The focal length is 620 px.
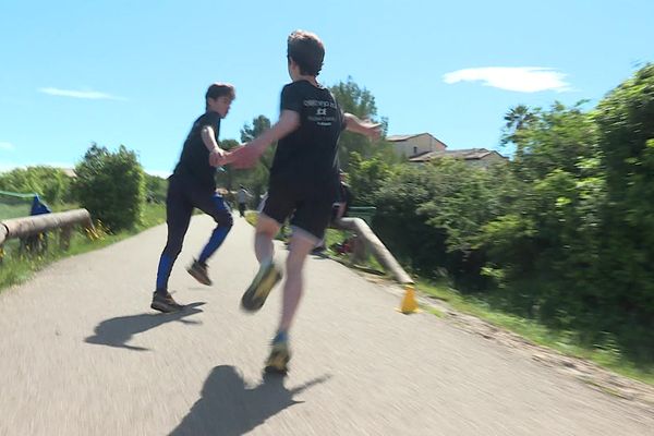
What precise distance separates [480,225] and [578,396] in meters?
8.57

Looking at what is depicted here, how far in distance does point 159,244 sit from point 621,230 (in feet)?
30.4

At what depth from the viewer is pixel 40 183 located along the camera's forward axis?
3234 centimetres

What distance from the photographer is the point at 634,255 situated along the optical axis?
6.94 m

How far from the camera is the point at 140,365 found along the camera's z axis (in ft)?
12.3

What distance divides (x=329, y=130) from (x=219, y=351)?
1641 millimetres

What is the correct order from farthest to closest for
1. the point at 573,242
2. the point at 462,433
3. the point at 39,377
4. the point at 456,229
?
the point at 456,229 > the point at 573,242 > the point at 39,377 > the point at 462,433

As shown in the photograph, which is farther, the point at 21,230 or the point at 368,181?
the point at 368,181

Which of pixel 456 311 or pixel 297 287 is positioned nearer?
pixel 297 287

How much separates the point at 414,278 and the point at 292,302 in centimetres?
692

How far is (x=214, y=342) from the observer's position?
4.34 metres

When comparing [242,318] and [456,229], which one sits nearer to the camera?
[242,318]

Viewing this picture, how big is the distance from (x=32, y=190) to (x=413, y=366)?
28.6 metres

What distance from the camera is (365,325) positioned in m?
5.12

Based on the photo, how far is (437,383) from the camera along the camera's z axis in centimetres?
362

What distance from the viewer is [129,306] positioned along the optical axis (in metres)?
5.62

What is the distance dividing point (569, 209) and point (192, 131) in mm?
5128

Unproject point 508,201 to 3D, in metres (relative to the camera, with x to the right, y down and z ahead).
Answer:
(3.23, -0.30, 10.95)

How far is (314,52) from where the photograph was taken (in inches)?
150

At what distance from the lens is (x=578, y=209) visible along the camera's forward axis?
7.83 meters

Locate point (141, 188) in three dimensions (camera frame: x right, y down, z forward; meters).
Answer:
(-5.70, -0.92, 18.88)

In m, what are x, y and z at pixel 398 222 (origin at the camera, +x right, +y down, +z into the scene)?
(1.90, 0.13, 16.42)

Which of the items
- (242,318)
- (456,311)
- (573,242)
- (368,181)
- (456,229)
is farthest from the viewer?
(368,181)
